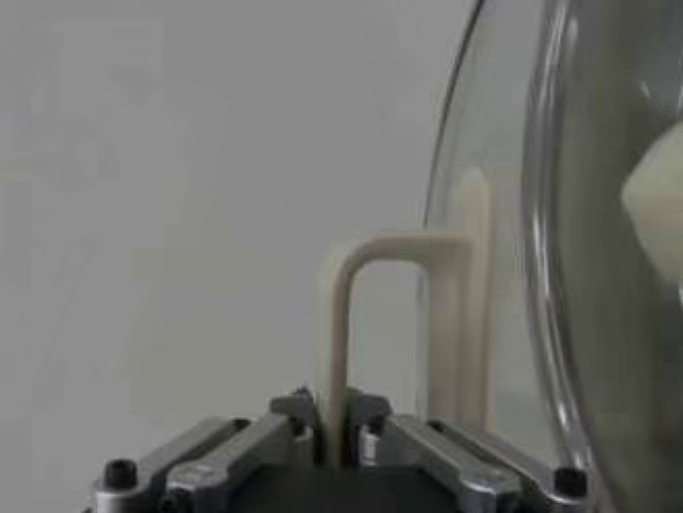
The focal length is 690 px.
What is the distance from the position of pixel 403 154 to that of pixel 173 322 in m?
0.22

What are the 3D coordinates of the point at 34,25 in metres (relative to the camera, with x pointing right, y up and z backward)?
(-0.239, 0.179, -0.509)

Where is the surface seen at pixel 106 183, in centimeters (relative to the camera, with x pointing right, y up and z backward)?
(-18.0, 5.6, -51.2)

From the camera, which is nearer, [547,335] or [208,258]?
[547,335]

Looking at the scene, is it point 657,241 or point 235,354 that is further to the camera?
point 235,354

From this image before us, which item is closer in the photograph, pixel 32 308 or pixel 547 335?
pixel 547 335

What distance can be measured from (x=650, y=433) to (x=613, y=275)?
0.224 feet

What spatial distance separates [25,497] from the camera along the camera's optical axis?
511 mm

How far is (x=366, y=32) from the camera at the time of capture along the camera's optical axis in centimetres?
51.4

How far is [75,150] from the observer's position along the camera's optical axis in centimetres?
51.2

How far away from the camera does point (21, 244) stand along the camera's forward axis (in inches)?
20.11

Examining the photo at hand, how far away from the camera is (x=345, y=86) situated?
0.52 meters

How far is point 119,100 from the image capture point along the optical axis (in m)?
0.51

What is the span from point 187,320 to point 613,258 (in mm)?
316

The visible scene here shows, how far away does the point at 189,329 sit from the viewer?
1.688 feet

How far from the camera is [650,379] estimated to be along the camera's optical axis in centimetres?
29.6

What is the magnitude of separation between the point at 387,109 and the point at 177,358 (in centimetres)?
24.6

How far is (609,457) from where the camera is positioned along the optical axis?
0.924 ft

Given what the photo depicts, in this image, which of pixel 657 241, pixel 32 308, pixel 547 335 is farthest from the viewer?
pixel 32 308

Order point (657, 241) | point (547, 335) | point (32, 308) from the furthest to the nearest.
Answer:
point (32, 308) > point (547, 335) > point (657, 241)

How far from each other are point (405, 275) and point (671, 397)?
251 millimetres

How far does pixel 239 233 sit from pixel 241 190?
3.3 centimetres

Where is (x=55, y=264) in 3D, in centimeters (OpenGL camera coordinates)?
(-22.0, -0.6, -51.2)
